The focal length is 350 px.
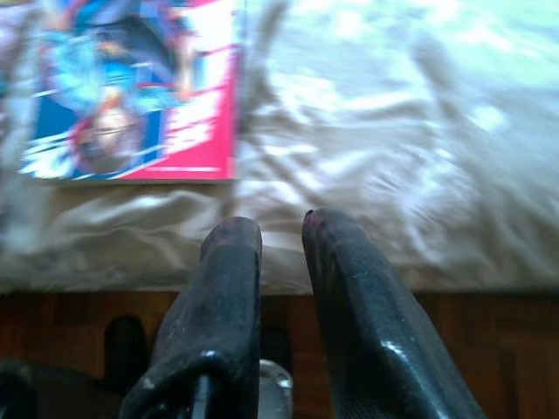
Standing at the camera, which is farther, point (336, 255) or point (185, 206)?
point (185, 206)

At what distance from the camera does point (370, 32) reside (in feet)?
0.95

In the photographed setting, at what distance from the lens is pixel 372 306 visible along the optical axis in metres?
0.06

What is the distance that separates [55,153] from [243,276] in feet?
0.89

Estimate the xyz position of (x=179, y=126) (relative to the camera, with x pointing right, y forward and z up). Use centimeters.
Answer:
(-7.7, 27.2, 6.3)

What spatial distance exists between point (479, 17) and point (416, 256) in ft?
0.67

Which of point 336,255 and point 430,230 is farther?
point 430,230

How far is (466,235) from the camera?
0.29 meters

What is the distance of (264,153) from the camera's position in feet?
0.92

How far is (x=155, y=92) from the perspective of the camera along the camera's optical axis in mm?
275

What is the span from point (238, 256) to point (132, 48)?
27.5 cm

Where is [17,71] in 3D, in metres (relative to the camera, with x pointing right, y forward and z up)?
(-0.213, 0.284, 0.111)

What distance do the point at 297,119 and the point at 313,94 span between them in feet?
0.08

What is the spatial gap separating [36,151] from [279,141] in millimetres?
191

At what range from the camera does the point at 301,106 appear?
0.921ft

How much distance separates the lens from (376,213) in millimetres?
290

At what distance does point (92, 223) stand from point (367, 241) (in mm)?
280

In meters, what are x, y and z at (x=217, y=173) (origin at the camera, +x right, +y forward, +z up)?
(-0.046, 0.270, 0.025)

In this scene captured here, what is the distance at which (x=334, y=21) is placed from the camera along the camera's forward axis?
29.1 centimetres

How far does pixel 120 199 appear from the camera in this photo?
0.28 metres
